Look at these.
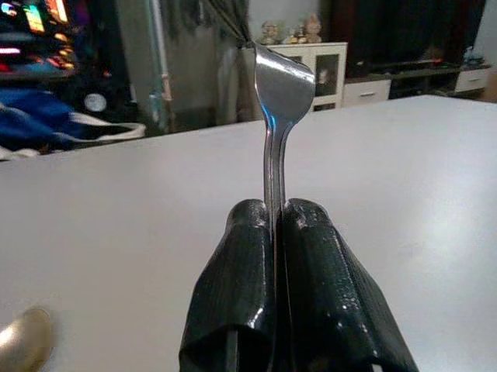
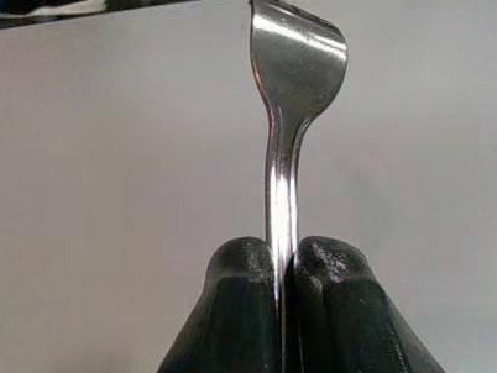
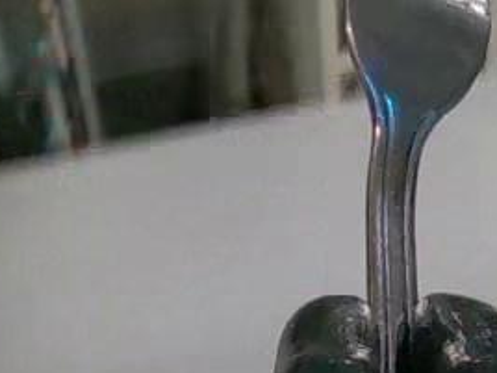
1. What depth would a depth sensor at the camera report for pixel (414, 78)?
11.6 centimetres.
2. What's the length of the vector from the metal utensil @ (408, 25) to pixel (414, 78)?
0.9 centimetres.
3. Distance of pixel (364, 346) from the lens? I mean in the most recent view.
8.2 centimetres.
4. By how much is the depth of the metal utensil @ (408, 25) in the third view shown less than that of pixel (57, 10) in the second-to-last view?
57.5 centimetres.
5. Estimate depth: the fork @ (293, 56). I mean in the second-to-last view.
12.1 centimetres.
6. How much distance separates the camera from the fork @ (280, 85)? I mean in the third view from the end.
11.8 centimetres.
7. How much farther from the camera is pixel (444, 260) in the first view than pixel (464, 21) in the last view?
16.8 centimetres.
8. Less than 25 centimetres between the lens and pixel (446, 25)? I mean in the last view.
Yes.
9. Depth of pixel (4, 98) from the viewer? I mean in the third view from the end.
65.2 centimetres.
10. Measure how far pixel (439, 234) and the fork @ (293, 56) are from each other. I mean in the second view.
17.8 centimetres.
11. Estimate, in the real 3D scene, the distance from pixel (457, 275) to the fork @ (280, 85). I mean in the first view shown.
25.4 centimetres.
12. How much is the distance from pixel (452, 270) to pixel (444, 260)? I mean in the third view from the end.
1.3 centimetres.
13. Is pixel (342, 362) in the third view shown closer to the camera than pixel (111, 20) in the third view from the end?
Yes.
